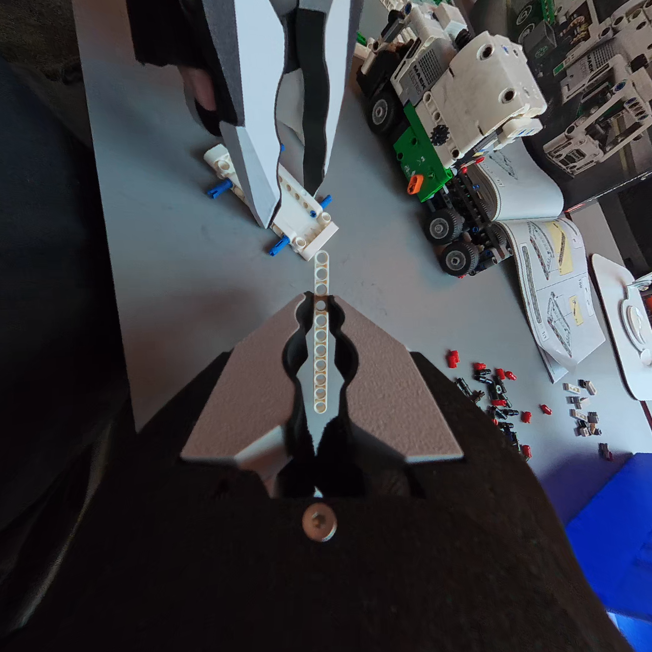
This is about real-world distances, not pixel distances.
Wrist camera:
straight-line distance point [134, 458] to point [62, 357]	94 mm
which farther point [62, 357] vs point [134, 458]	Point [62, 357]
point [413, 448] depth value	66 mm
